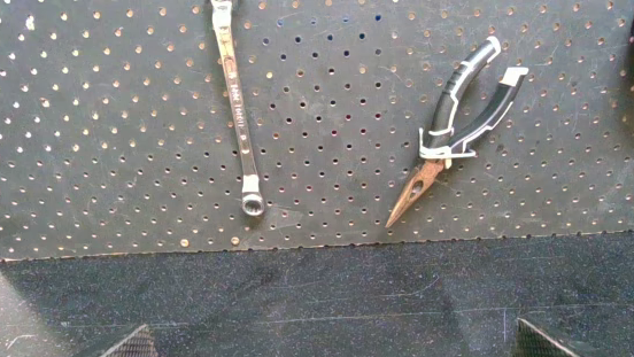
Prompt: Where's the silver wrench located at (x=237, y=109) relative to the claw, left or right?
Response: left

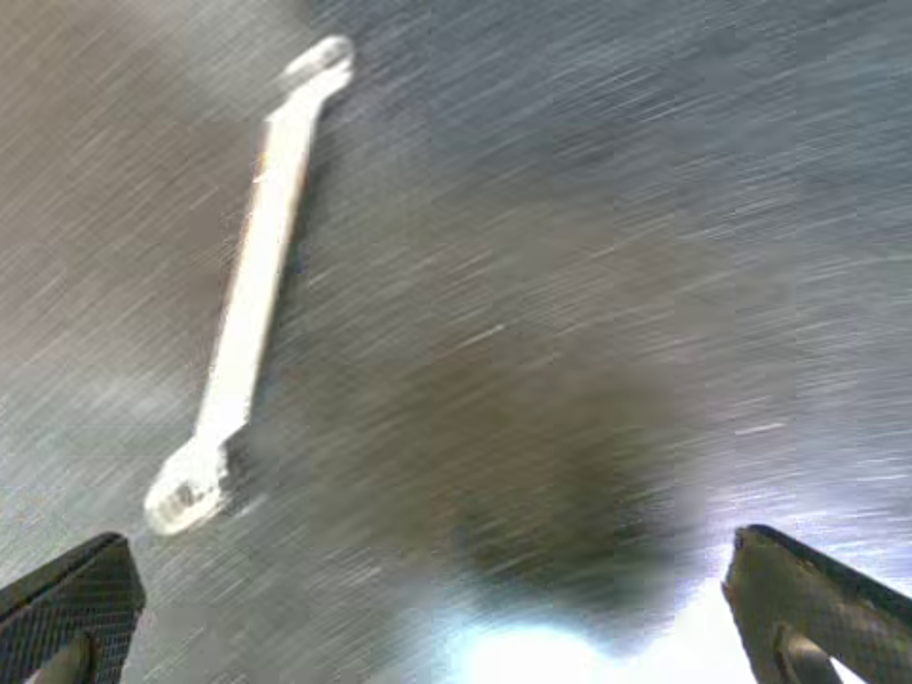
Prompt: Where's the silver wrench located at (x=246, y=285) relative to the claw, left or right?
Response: left

